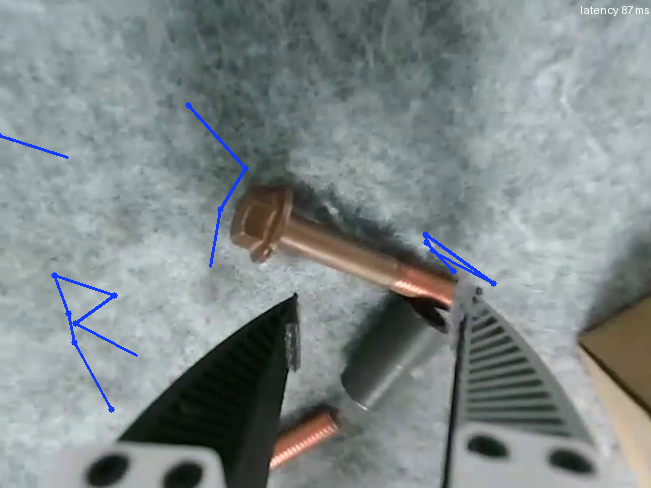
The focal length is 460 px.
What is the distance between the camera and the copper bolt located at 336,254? Maybe 12.1 centimetres.
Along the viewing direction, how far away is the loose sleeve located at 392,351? Looks like 13.5 centimetres.
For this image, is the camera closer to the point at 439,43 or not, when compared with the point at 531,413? no
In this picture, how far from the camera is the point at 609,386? Close to 14.8 centimetres.
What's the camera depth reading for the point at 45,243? 12.0 centimetres.
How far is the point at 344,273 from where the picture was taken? I'd say 13.6 centimetres.
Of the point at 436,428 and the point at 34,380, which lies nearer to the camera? The point at 34,380 is closer.
